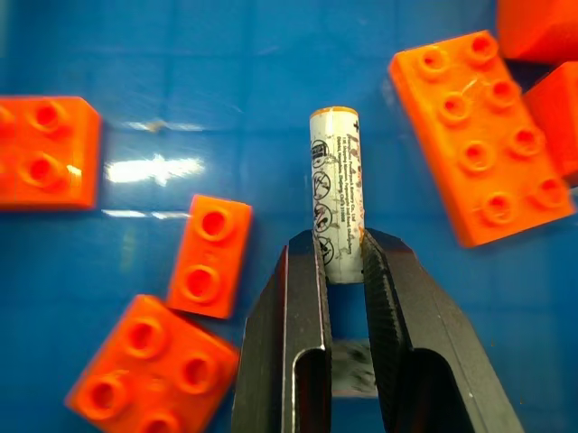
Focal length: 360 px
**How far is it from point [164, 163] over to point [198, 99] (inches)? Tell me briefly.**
A string stretched from point [164, 163] to point [198, 99] would measure 0.9 inches.

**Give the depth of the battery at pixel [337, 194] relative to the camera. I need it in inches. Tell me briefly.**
The estimated depth of the battery at pixel [337, 194] from the camera is 3.7 inches.

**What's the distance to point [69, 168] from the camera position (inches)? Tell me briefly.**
The camera is separated from point [69, 168] by 3.8 inches.

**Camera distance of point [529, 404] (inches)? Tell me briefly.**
From the lens, point [529, 404] is about 3.9 inches away.

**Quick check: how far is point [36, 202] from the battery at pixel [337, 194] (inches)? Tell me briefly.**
Measured point to point, point [36, 202] and the battery at pixel [337, 194] are 3.1 inches apart.

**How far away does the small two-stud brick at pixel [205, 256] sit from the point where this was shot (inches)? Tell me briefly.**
The small two-stud brick at pixel [205, 256] has a depth from the camera of 3.7 inches.

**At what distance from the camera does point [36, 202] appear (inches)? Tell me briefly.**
Looking through the camera, point [36, 202] is about 3.7 inches away.

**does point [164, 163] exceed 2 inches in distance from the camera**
yes

